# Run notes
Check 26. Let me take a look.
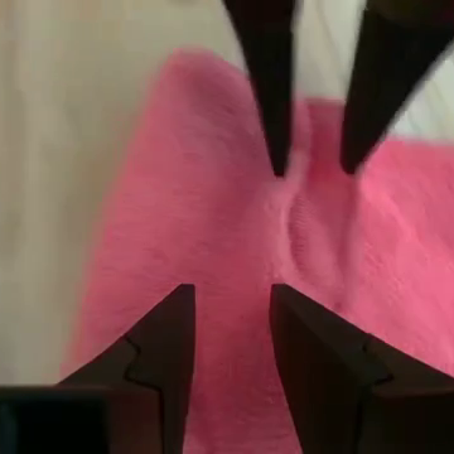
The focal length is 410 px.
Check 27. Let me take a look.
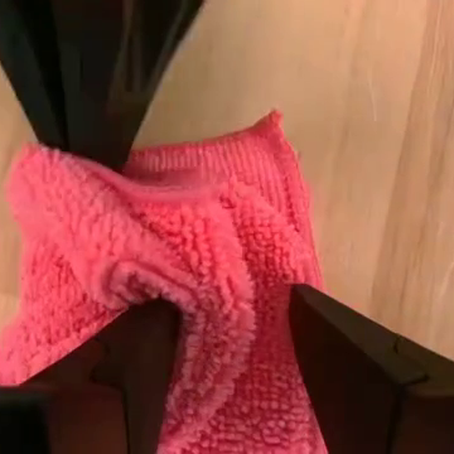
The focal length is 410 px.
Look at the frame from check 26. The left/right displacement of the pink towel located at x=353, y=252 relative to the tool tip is 5 centimetres right.
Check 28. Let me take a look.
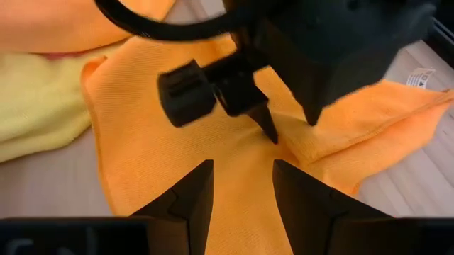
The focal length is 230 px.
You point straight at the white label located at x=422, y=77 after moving 25 centimetres right and 1 centimetre up.
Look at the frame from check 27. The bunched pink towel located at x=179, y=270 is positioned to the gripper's left.
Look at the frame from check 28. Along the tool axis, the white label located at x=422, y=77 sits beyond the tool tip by 21 centimetres.
